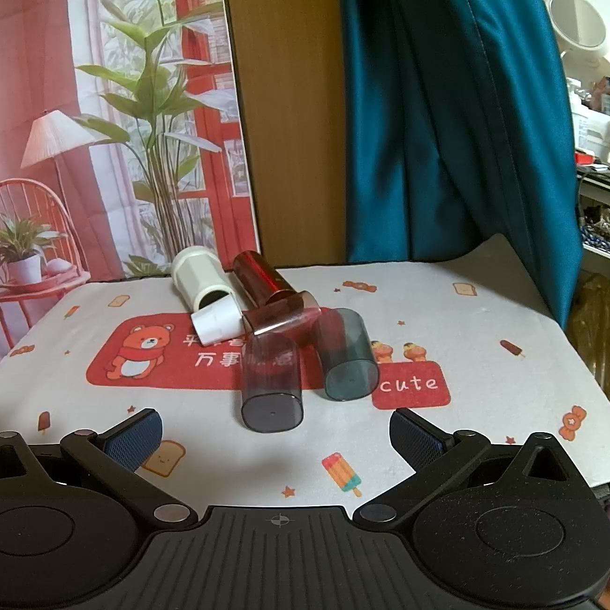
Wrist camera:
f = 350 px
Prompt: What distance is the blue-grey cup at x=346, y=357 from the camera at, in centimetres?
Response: About 35.6cm

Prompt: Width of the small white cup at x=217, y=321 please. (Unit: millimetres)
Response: About 69mm

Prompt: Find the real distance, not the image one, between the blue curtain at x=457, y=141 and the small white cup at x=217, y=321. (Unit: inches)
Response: About 17.7in

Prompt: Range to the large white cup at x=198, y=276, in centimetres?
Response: About 52.4cm

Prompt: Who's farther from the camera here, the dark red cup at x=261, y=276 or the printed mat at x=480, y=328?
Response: The dark red cup

